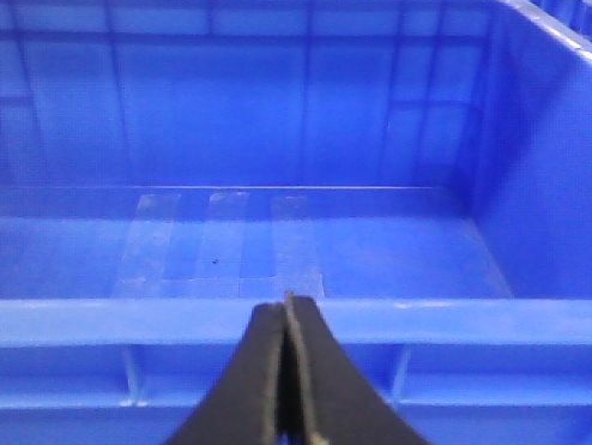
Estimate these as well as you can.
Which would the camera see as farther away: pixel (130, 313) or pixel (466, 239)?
pixel (466, 239)
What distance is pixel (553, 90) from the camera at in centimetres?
32.2
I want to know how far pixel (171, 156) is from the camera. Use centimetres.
42.1
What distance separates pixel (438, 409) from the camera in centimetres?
17.1
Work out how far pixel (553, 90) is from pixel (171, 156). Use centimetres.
25.2
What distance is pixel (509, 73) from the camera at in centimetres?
37.1
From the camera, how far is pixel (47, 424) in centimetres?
16.6
